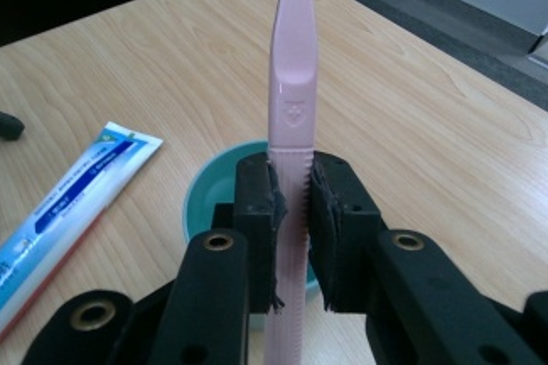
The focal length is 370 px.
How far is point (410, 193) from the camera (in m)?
0.30
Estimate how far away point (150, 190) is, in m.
0.30
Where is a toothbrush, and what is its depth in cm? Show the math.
Location: (294, 48)
Edges: (272, 161), (311, 162)
Apparent size = sqrt((311 - 272)**2 + (162 - 161)**2) = 39 px
Physical size ~ 1.0 cm
Distance from the camera = focal length * physical size / apparent size = 370 * 1.0 / 39 = 9.5 cm
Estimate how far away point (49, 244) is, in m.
0.25
